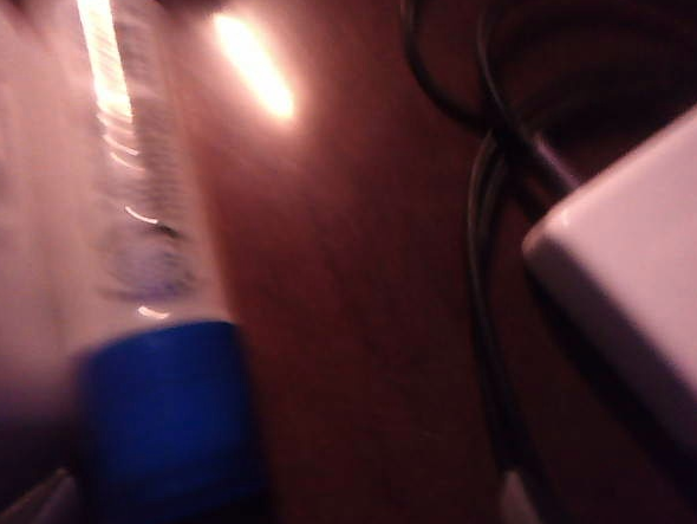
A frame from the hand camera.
(1) How far does the arm still need to advance before the fingertips are even with the blue-capped pale liquid glue bottle at <135, 342>? Measure in m.
Solution: 0.033m
(2) how far sideways is the blue-capped pale liquid glue bottle at <135, 342> from the tool tip
Measure in m.
Solution: left 0.039m
